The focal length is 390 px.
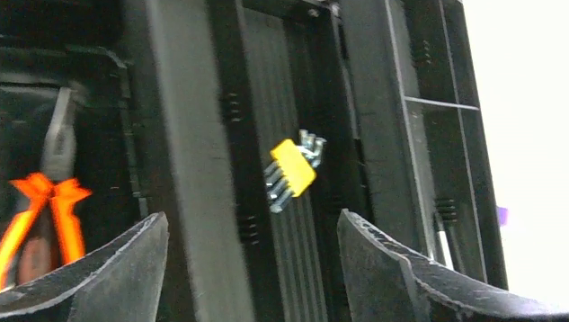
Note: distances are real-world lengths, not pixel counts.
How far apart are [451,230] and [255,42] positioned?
185 mm

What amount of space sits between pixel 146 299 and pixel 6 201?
0.631 ft

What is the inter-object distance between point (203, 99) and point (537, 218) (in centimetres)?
49.7

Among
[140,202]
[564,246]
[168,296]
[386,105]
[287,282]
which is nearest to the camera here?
[168,296]

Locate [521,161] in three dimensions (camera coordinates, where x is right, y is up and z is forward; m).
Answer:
(0.311, -0.001, 0.530)

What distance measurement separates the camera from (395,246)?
11.0 centimetres

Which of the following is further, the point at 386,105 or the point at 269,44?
the point at 269,44

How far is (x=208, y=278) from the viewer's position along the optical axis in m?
0.191

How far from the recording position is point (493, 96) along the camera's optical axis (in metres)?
0.547

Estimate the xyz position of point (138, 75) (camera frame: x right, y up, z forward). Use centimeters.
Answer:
(-6.8, 4.0, 17.8)

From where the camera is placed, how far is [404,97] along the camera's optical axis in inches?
7.77

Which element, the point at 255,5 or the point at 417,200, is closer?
the point at 417,200

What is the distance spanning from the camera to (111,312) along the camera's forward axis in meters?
0.087

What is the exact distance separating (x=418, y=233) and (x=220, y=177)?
10.5cm

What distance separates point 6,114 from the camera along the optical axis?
0.828 feet

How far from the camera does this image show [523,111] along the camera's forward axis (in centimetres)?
52.5

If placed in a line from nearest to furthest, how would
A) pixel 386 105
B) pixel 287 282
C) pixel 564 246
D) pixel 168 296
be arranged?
pixel 168 296 → pixel 386 105 → pixel 287 282 → pixel 564 246

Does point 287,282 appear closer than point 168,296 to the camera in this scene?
No

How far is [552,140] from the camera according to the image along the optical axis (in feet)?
1.663

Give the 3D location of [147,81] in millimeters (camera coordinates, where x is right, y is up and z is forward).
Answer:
(-62, 36, 173)

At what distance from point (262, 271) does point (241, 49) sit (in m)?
0.121

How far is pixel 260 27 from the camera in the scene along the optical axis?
0.252 m

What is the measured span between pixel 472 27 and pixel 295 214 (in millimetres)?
453
